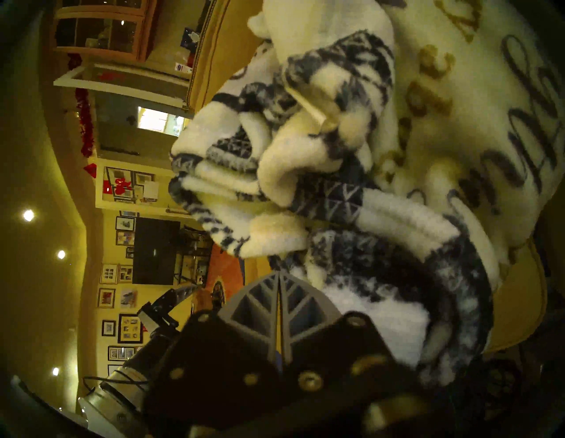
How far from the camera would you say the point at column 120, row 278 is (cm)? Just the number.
406.9
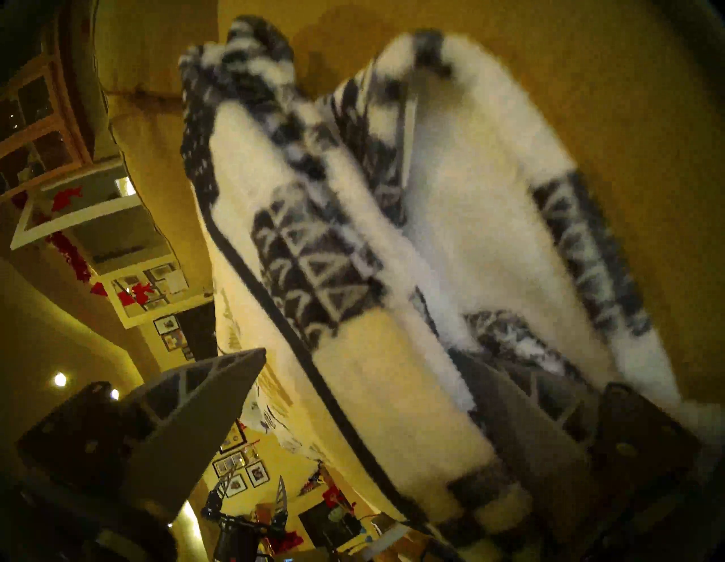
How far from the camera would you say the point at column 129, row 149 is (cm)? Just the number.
47.0
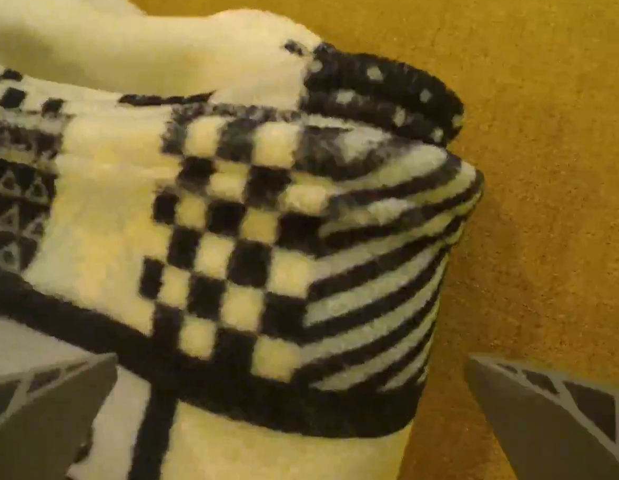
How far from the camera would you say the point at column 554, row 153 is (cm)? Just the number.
19.2
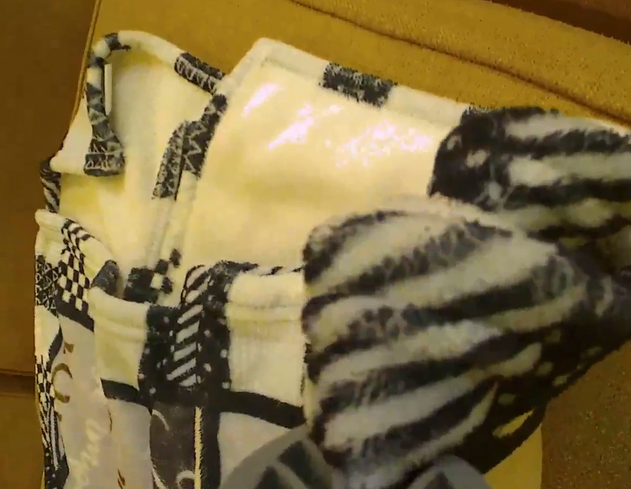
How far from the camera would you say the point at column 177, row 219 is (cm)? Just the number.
33.1
